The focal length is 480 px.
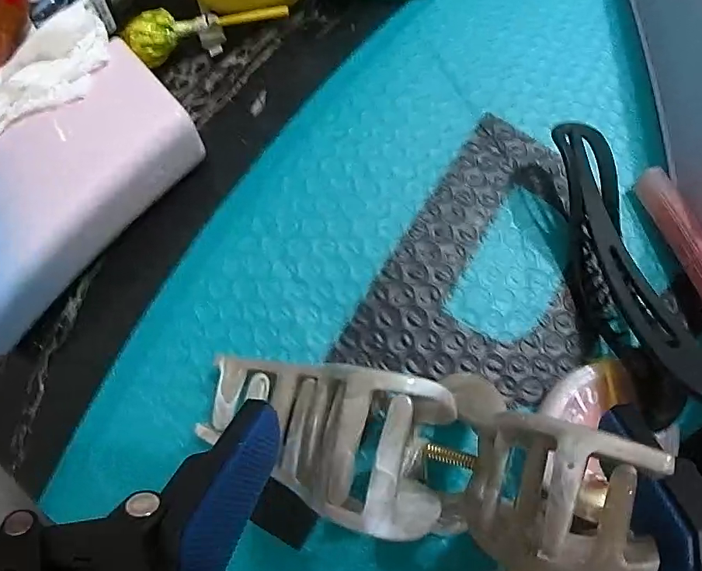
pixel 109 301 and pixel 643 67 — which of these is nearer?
pixel 109 301

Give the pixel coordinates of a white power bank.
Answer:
[64,210]

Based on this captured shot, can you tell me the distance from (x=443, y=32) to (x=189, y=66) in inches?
4.57

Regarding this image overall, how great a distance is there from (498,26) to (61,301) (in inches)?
8.82

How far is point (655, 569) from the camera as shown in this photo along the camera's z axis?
6.2 centimetres

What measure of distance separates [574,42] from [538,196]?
9.4 centimetres

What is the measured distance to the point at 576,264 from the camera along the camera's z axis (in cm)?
15.7

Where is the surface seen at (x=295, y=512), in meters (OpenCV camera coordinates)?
(-0.020, 0.071, 0.139)

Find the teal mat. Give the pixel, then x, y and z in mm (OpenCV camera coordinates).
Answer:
(281, 187), at (-26, -35, 171)

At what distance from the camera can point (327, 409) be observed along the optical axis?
113mm

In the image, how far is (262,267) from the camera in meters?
0.163

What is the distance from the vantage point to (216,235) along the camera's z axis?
0.167m

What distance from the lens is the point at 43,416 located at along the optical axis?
6.01 inches

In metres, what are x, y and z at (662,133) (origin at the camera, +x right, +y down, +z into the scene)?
(0.139, -0.070, 0.174)

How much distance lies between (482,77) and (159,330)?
0.532 feet

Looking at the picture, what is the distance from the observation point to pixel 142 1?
0.205m

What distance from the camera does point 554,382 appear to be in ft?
0.490

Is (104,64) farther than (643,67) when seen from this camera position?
No
